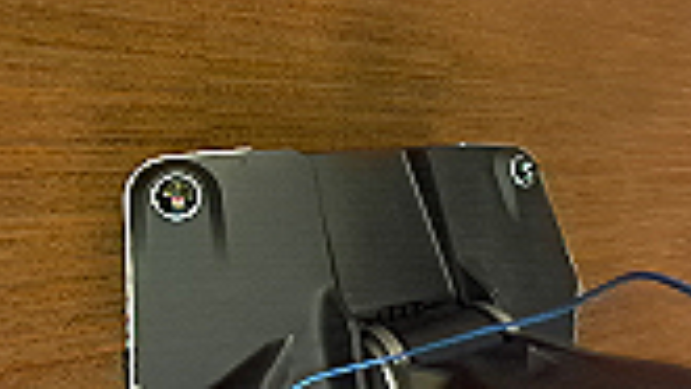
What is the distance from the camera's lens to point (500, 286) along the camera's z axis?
0.566 metres

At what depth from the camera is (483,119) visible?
92.0 centimetres

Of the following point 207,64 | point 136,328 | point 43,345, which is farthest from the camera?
point 207,64

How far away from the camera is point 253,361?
102 mm

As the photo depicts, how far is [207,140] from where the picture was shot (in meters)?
0.773

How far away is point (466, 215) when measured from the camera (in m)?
0.580

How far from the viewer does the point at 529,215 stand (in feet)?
2.063

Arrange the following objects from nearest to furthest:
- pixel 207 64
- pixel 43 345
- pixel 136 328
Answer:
pixel 136 328 → pixel 43 345 → pixel 207 64

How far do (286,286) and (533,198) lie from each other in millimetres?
443

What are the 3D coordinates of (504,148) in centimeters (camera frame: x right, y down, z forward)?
(27.1, -7.9, 64.9)

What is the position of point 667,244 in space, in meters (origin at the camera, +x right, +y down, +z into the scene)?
(0.865, 0.135, 1.023)

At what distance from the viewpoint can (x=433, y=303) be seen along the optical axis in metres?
0.534

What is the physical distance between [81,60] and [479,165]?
73.3 cm

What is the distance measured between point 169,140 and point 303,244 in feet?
1.428

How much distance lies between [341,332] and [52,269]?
0.525m

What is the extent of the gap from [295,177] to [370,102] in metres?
0.425

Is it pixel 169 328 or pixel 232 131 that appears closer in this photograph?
pixel 169 328

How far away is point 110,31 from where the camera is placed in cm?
72.2

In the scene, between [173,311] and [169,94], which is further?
[169,94]

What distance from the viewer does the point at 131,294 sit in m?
0.403

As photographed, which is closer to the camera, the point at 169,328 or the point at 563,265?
the point at 169,328

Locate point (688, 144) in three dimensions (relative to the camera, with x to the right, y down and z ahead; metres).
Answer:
(0.994, -0.146, 1.103)

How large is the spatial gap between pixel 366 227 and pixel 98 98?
1.857 feet
